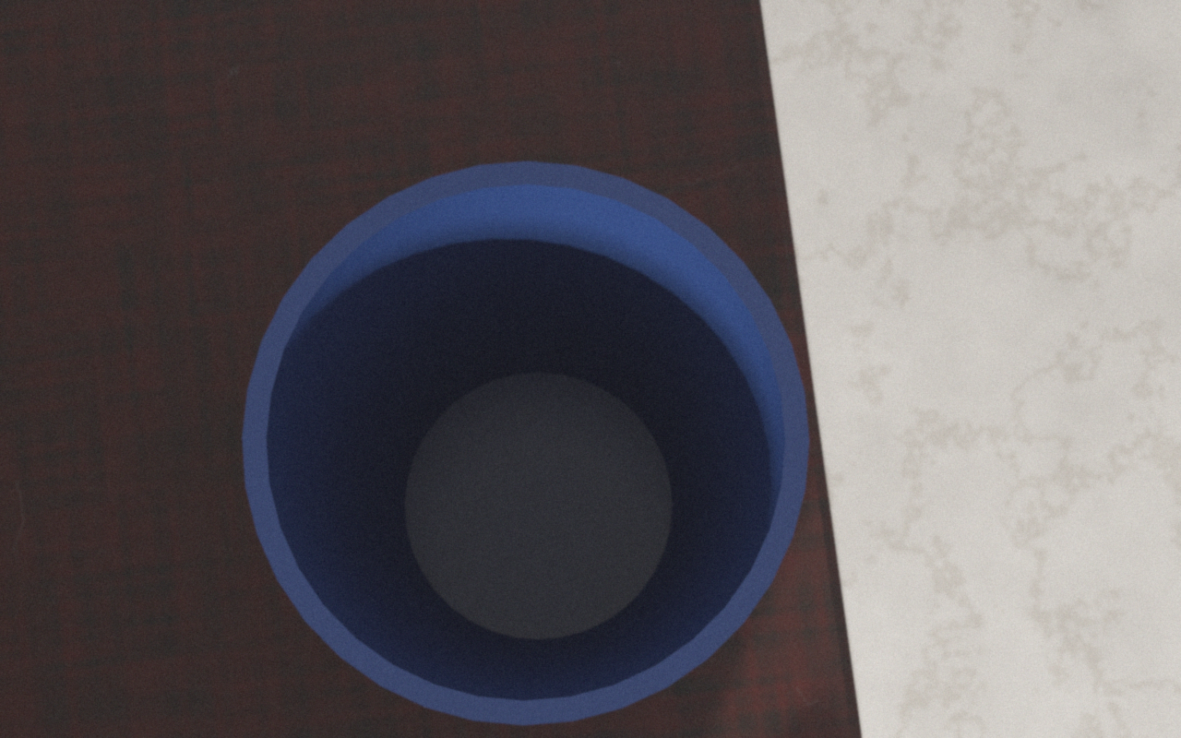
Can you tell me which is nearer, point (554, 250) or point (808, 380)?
point (554, 250)

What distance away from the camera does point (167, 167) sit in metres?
0.443

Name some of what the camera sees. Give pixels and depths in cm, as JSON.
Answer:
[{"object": "cup", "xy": [525, 443], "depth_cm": 43.3}]

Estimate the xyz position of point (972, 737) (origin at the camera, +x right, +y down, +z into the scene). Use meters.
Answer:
(0.195, 0.189, 1.350)

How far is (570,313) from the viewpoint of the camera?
395 mm

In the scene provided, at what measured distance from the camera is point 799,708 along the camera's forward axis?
0.432 metres

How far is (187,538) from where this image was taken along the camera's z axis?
1.428 feet

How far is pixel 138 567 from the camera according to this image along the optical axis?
434 mm

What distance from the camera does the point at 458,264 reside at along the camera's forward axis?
0.365 m

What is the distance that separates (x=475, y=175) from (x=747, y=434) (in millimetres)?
54

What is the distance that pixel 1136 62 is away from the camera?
4.583 ft

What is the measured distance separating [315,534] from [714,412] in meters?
0.063

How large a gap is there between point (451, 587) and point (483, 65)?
3.49 inches

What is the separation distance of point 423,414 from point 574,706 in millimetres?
106

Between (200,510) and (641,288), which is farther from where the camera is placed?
(200,510)

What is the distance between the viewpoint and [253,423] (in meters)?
0.331

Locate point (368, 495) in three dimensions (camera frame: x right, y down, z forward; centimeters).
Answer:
(-3.4, 1.9, 39.9)

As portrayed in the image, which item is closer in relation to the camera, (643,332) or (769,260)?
(643,332)
